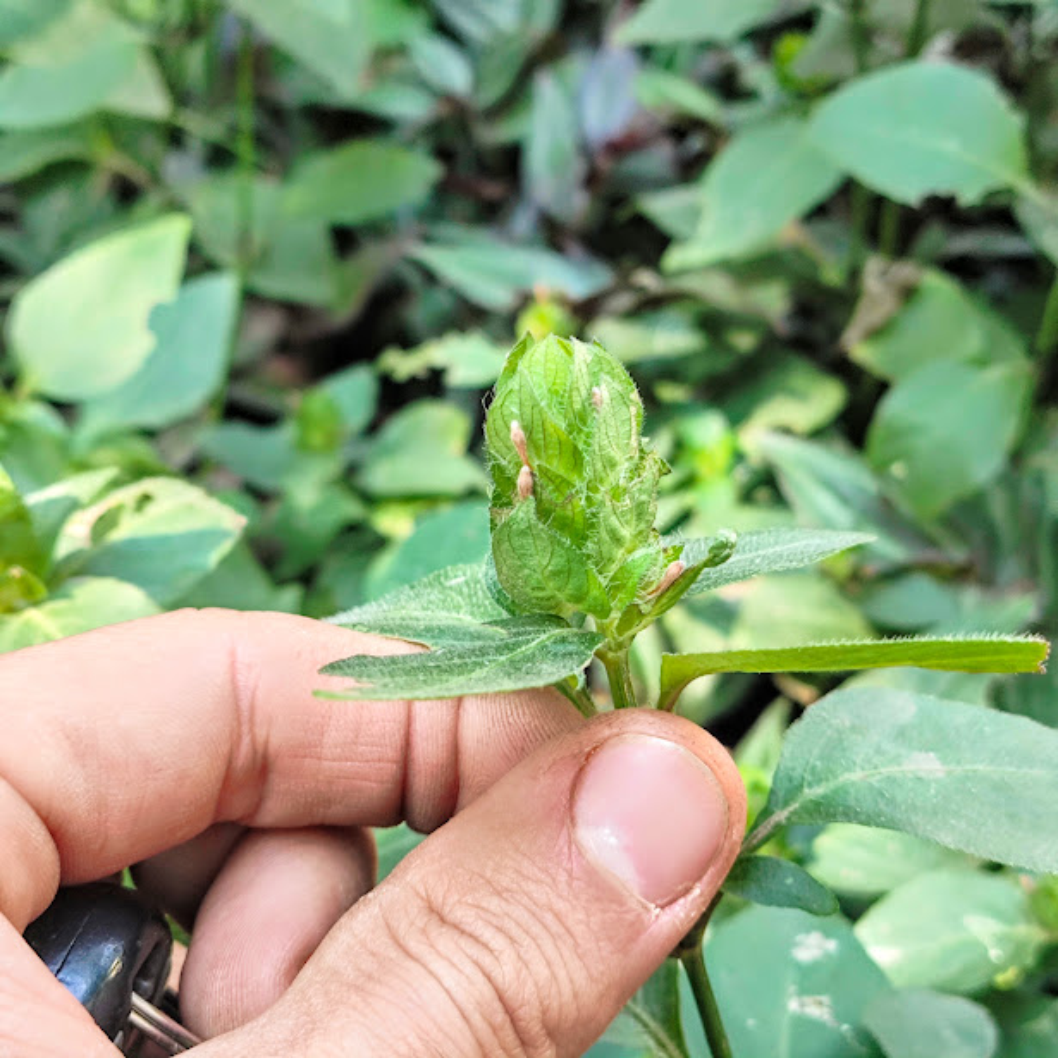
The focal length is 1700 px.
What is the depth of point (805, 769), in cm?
20.8
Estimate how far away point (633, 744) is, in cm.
19.1
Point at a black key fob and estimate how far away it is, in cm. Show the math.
Location: (105, 952)
Edges: (67, 890), (133, 1041)
Size in pixels = √((133 − 67)² + (1041 − 890)²) = 165 px
Actual size ≈ 2.0 cm
Distance from the camera = focal length × actual size / size in pixels = 1700 × 2.0 / 165 = 20.6 cm
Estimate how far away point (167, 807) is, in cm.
22.8
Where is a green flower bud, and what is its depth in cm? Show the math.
Location: (572, 484)
Edges: (551, 336), (592, 615)
Size in pixels = √((592 − 551)² + (615 − 336)²) = 282 px
Actual size ≈ 3.0 cm
Distance from the camera = focal length × actual size / size in pixels = 1700 × 3.0 / 282 = 18.1 cm
